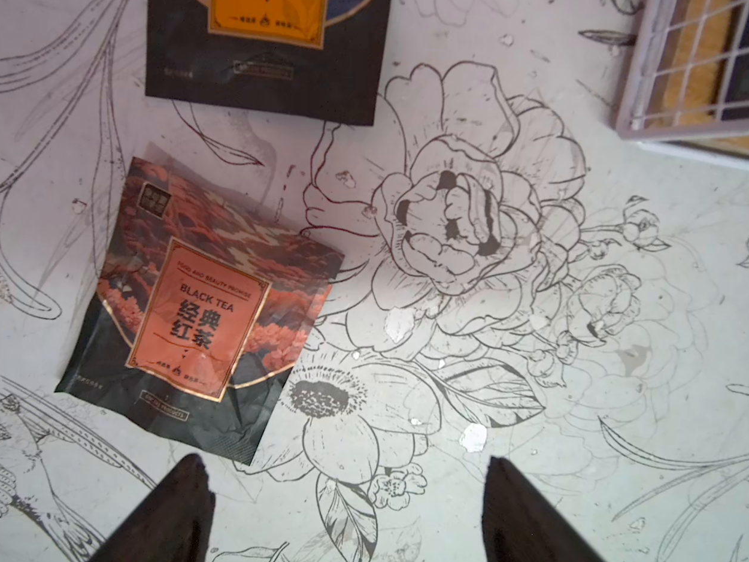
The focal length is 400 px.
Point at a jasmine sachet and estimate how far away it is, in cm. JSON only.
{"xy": [267, 5], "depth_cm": 12.9}
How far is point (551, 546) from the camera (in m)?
0.066
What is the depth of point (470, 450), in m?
0.168
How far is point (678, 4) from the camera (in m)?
0.129
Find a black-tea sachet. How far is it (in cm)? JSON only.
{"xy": [198, 322], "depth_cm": 14.5}
